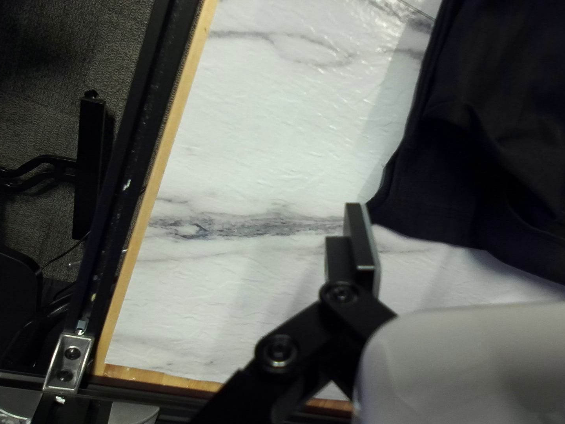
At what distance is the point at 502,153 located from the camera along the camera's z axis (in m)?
0.207

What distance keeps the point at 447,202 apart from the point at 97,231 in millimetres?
222

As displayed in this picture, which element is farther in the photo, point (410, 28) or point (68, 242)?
point (68, 242)

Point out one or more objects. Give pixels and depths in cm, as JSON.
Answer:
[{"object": "t-shirt", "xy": [522, 148], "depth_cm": 21.9}]

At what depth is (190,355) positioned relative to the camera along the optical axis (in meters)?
0.283

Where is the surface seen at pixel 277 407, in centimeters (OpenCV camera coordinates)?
(-0.1, 4.2, 8.9)

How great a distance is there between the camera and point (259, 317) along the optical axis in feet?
0.928

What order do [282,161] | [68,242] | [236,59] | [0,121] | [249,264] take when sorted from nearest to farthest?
[236,59], [282,161], [249,264], [0,121], [68,242]

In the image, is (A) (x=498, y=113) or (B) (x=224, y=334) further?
(B) (x=224, y=334)

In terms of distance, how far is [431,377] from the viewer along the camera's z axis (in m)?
0.067

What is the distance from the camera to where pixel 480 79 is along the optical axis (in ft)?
0.691

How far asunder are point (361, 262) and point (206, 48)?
15.4cm

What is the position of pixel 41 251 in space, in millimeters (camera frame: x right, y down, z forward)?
(-637, 106, 1133)

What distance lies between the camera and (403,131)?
9.97 inches

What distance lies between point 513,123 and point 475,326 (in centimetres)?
19.7

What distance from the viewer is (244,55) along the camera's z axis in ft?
0.723

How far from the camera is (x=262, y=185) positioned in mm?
249

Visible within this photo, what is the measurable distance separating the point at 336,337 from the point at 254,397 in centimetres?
2.4
